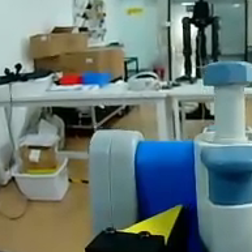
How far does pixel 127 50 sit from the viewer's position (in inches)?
229.78

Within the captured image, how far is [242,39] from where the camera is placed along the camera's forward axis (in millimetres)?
5085

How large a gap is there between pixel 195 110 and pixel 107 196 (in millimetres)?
3079

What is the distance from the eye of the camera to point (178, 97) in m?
1.577

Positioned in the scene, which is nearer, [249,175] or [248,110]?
[249,175]

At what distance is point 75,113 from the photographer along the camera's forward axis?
121.60 inches

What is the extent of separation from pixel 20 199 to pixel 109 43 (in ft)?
12.889

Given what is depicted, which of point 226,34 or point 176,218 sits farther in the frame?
point 226,34

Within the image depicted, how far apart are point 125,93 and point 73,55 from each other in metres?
1.551

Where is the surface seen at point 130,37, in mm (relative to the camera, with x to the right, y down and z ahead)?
(14, -1861, 5753)

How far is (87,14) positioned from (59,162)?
2971 millimetres

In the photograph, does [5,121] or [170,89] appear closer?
[170,89]

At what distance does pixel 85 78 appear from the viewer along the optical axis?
194.8 cm

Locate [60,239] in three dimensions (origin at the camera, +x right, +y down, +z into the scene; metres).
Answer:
(-0.445, 0.670, 1.573)

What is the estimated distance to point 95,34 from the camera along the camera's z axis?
4.660 meters

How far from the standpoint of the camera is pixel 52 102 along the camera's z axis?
5.770ft

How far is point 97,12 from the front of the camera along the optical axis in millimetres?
4608
